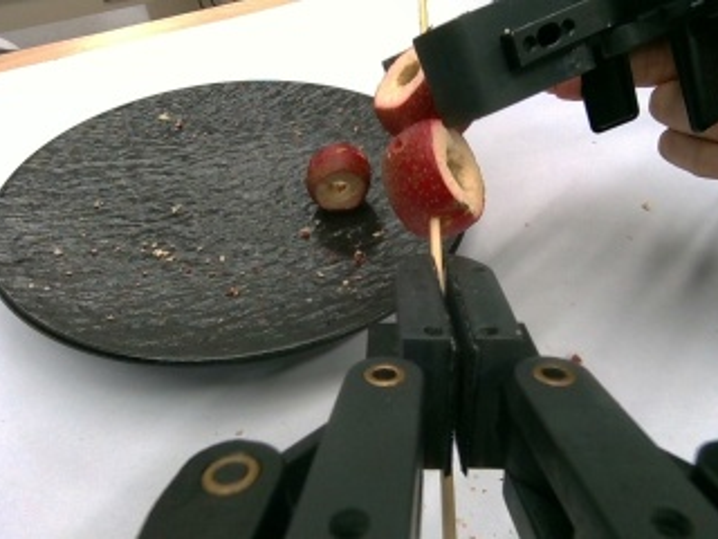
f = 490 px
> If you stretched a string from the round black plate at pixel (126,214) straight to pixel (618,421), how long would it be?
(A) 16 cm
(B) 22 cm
(B)
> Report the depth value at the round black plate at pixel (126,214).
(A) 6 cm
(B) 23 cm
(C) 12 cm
(B)
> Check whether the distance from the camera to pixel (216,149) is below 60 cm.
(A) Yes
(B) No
(A)
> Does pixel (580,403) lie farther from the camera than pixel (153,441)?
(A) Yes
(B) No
(B)
